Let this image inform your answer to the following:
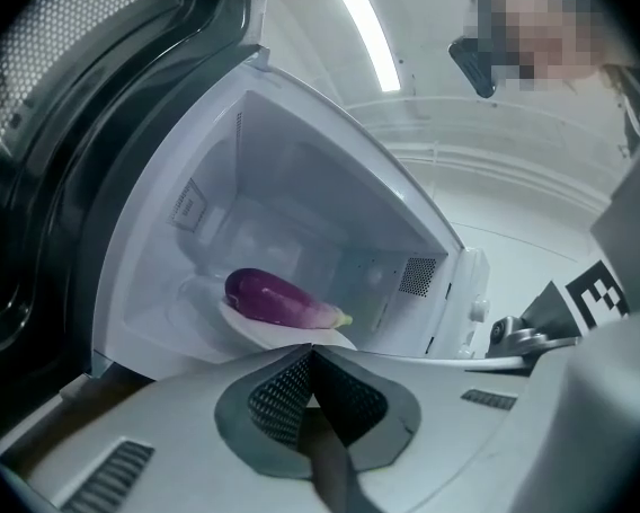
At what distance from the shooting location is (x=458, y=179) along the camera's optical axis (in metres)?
1.848

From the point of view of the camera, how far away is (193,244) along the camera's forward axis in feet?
0.758

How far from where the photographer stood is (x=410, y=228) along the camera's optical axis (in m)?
0.182

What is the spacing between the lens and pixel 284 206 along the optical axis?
31.8 centimetres

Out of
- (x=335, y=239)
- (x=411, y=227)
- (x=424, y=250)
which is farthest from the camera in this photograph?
(x=335, y=239)

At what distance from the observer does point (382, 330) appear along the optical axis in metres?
0.235

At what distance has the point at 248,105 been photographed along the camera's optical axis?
0.095 metres

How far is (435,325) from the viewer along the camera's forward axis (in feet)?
0.631

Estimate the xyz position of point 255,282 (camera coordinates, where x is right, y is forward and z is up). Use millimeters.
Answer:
(-54, 135, -22)

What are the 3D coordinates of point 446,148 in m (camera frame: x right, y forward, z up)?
(1.434, 1.478, 1.223)

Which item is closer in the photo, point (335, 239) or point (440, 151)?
point (335, 239)

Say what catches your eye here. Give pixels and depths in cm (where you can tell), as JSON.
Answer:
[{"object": "control panel", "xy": [474, 307]}, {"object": "purple eggplant", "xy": [275, 298], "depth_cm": 14.1}, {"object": "white plate", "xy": [251, 326], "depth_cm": 12.9}]

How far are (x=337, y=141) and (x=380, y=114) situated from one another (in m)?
2.880

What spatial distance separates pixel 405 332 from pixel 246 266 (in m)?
0.309

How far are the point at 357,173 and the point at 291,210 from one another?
0.208m

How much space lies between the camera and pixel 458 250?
8.21 inches

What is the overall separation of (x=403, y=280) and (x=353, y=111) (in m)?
2.932

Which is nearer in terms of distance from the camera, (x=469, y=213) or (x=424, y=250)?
(x=424, y=250)
